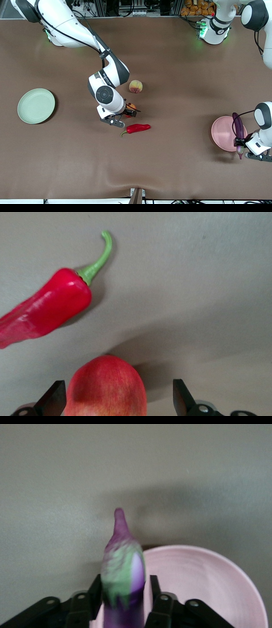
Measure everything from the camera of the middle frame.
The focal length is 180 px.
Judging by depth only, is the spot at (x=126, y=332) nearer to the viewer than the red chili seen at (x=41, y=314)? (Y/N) N
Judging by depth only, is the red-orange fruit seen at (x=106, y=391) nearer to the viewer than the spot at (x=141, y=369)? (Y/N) Y
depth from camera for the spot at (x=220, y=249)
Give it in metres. 0.169 m
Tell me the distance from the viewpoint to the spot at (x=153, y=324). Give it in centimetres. 18.9 cm
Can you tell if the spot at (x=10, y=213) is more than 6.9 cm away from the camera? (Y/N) Y
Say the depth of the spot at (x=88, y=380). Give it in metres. 0.147 m
